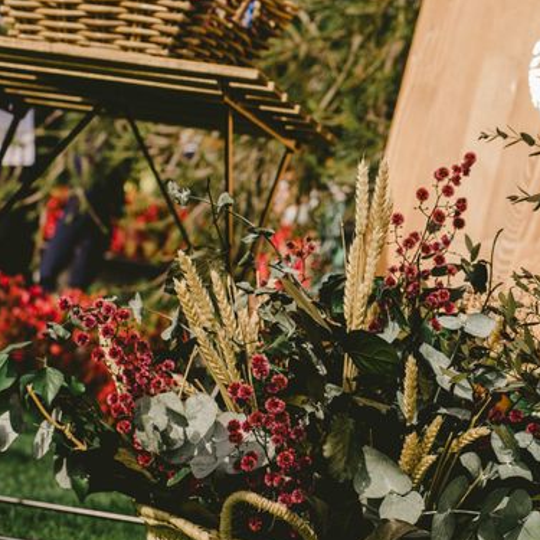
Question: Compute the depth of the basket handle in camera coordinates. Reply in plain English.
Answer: From the lens, the basket handle is about 1.31 meters away.

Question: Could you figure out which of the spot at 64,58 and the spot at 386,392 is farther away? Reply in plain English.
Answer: As for the spot at 64,58 and the spot at 386,392, the farther away is the spot at 64,58.

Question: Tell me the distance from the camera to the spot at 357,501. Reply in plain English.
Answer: Measured from the camera, the spot at 357,501 is 1.36 meters away.

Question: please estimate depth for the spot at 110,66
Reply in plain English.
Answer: The estimated depth of the spot at 110,66 from the camera is 1.85 meters.

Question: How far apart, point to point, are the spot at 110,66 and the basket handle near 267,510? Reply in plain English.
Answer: A string stretched from the spot at 110,66 to the basket handle near 267,510 would measure 0.76 meters.

